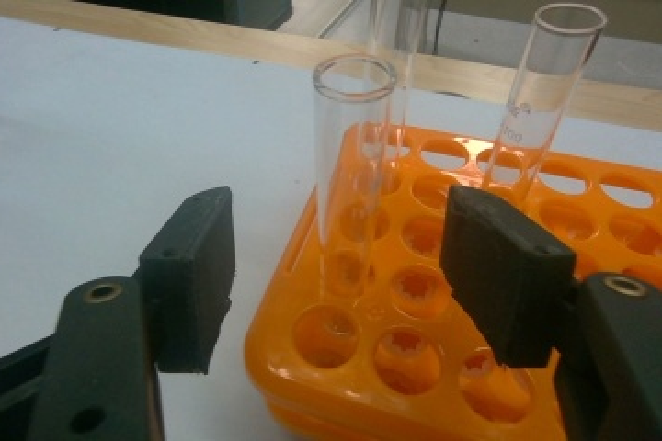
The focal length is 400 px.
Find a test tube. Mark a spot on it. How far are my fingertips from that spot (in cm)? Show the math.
Where the fingertips would meet: at (342, 243), depth ~ 11.2 cm
Test tube: at (569, 22), depth ~ 9.3 cm
Forward = object depth - fingertip depth = 9.3 - 11.2 = -1.9 cm
Right of the fingertips ~ 5.2 cm
Down from the fingertips ~ -5.3 cm
Distance = sqrt(forward**2 + right**2 + down**2) = sqrt((-1.9)**2 + 5.2**2 + (-5.3)**2) = 7.7 cm
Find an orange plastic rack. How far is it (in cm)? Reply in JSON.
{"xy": [372, 364], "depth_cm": 10.5}
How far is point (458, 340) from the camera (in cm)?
10.8
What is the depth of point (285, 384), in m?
0.104
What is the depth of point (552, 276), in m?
0.068
